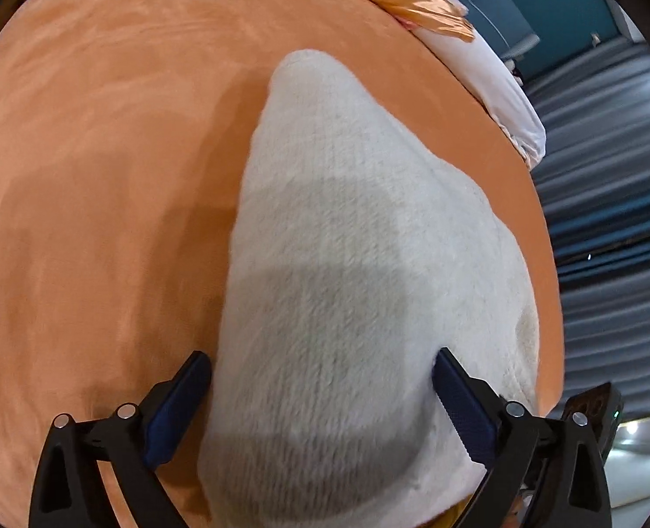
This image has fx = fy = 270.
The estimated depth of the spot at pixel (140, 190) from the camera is 4.0 inches.
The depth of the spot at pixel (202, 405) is 3.7 inches.
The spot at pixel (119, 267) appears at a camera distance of 3.6 inches.
